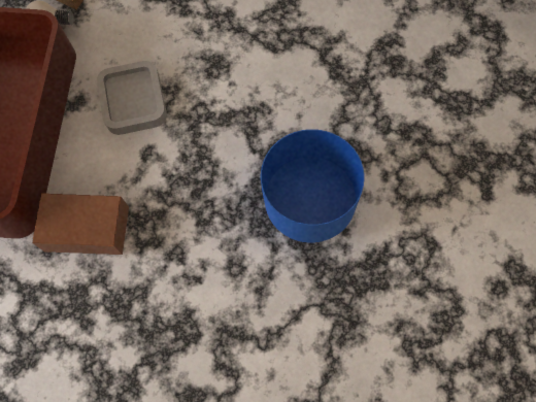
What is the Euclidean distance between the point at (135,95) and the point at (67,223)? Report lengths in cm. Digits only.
17.7

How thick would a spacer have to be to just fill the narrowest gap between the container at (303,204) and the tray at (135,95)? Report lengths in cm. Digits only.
14.4

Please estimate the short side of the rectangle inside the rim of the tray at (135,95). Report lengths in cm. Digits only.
5.5

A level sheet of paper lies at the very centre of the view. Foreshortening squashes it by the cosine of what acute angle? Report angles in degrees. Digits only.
21

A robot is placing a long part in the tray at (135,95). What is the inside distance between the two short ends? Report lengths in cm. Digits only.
6.5

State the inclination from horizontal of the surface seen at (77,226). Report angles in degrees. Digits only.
0

